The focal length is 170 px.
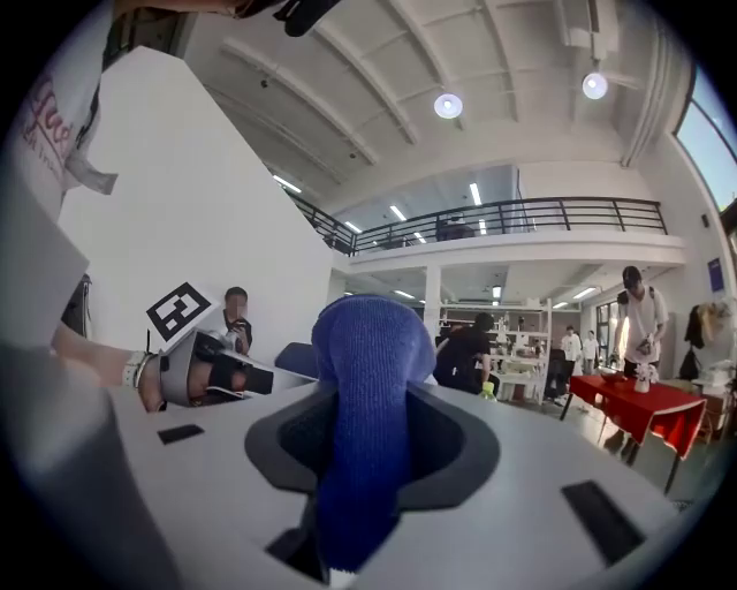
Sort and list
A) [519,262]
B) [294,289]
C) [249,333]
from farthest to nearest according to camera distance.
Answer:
1. [519,262]
2. [294,289]
3. [249,333]

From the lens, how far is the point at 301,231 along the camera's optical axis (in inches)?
81.76

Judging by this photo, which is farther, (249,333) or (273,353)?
(273,353)

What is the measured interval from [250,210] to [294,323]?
4.536ft

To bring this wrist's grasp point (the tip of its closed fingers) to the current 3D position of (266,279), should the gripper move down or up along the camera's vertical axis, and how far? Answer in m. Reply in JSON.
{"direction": "up", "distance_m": 0.239}

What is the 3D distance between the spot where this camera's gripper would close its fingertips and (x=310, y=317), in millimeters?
2247

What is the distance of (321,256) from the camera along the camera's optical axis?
2360 millimetres

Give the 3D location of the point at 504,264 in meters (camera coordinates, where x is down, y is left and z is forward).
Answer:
(-0.574, -2.383, 2.648)

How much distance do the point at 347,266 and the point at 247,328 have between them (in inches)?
136.97

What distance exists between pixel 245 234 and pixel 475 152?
504.1 cm

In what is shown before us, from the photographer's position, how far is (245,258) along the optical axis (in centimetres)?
153.3

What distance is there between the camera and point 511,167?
10.366 feet

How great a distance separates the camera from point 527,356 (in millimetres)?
2180

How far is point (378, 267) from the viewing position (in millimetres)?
4146

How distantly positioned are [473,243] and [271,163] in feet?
23.287

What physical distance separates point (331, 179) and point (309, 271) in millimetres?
5511

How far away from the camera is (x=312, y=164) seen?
5.113 meters

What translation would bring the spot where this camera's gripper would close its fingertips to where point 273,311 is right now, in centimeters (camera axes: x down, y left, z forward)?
(11.7, 109.0, 167.9)

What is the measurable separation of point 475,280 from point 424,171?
3.194 meters

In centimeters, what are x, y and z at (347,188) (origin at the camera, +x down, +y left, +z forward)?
(-393.4, 89.9, 570.3)

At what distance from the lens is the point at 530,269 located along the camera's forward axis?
2704 mm

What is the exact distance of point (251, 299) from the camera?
158.8cm

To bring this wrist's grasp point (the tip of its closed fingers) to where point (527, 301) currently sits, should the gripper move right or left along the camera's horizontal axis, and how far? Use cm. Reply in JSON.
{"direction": "right", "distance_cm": 249.6}

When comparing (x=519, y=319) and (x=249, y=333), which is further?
(x=519, y=319)

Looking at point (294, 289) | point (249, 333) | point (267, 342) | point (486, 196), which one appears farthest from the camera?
point (486, 196)

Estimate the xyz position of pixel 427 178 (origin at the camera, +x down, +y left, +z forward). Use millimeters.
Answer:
(-3110, -1466, 3936)

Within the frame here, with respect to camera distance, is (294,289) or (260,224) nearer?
(260,224)
